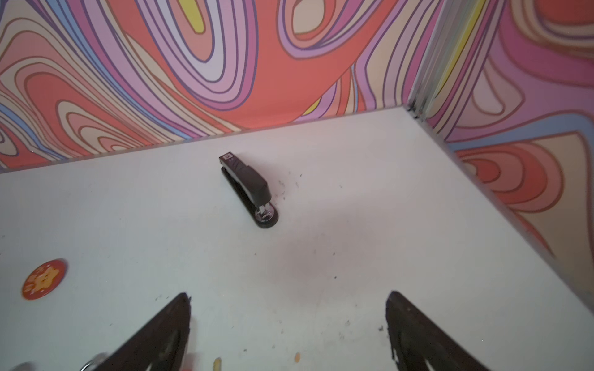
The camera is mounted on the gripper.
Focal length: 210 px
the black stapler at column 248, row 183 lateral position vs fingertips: 0.047 m to the left
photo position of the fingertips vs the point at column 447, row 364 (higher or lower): higher
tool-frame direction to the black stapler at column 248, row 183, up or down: down
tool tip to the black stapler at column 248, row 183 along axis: 0.195 m
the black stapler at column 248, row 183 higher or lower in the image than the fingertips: higher
